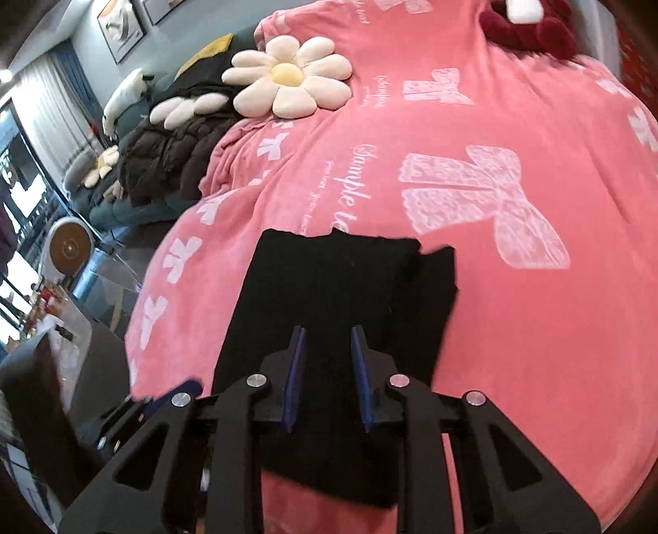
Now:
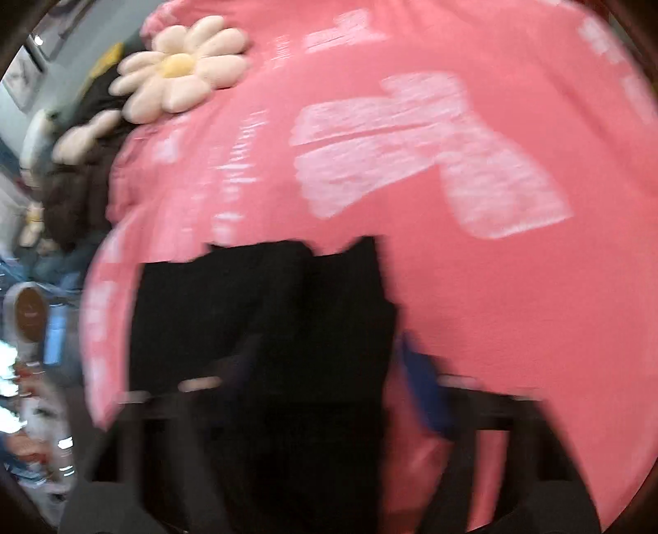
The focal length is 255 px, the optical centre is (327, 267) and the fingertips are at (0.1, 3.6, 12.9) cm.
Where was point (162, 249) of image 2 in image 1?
[279, 225]
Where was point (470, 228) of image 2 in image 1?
[504, 257]
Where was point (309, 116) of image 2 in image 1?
[412, 162]
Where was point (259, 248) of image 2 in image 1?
[378, 240]
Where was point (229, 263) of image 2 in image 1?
[353, 244]
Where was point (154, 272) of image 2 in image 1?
[277, 238]
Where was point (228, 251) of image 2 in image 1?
[350, 237]
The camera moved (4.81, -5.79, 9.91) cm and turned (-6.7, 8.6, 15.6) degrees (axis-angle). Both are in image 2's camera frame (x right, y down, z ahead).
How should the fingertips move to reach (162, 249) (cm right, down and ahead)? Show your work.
Same point in image 1: (279, 225)
Lens distortion: too large to triangulate
Depth ≈ 26.8 cm
Right of the camera ≈ -20.7 cm
Down from the camera ≈ -2.2 cm
Offset = (right, down, depth) - fingertips = (-20.7, -2.2, 26.8) - (0.1, 3.6, 12.9) = (-20.8, -5.8, 13.9) cm
Would the fingertips close on that exact spot? no
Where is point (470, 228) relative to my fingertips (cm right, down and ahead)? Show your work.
Same point in image 1: (504, 257)
Lens distortion: too large to triangulate
Depth ≈ 15.0 cm
Right of the camera ≈ 9.6 cm
Down from the camera ≈ -2.6 cm
Offset = (right, down, depth) - fingertips = (9.6, -2.6, 15.0) - (0.1, 3.6, 12.9) = (9.5, -6.2, 2.1) cm
Would the fingertips close on that exact spot? no
